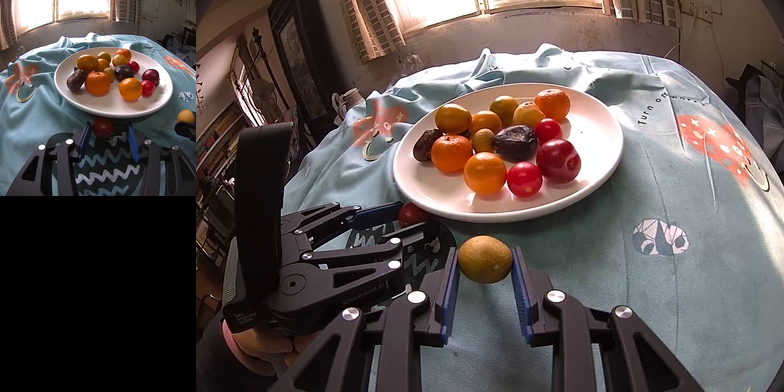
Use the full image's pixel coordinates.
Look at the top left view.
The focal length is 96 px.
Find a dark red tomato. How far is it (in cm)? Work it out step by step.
Position in the image: (103, 129)
Edges: (92, 124), (113, 133)
Span in the image = sqrt((113 - 92)^2 + (133 - 124)^2) = 23 px
Actual span ≈ 2.9 cm
Depth = focal length * actual span / span in the image = 96 * 2.9 / 23 = 12.1 cm
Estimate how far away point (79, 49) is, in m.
0.275
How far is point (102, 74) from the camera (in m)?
0.157
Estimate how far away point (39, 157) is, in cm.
5.1
